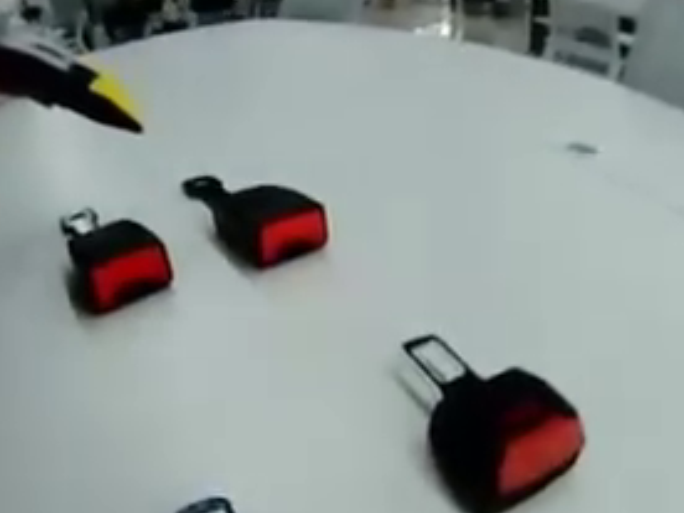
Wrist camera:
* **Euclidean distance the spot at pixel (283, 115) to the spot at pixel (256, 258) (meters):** 0.347
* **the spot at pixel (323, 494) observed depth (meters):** 0.177
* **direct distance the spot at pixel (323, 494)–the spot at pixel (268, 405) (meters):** 0.051
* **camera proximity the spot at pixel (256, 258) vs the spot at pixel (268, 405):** spot at pixel (268, 405)
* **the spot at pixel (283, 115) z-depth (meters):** 0.602
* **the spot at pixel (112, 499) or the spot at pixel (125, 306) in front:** spot at pixel (112, 499)
